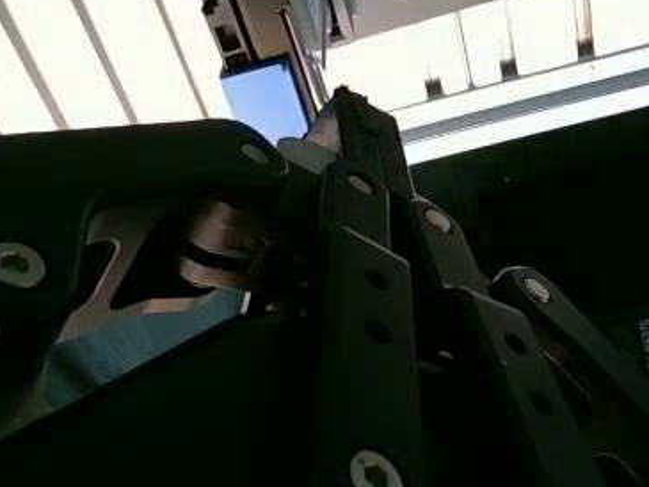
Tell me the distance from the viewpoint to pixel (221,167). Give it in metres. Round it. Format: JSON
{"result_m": 0.10}
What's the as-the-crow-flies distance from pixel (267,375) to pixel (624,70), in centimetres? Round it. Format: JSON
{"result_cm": 34}
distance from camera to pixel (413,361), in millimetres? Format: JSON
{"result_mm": 84}
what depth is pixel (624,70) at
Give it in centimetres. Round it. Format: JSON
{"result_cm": 36}
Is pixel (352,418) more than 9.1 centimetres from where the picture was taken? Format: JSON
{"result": false}
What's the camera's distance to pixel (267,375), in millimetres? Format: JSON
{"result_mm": 81}
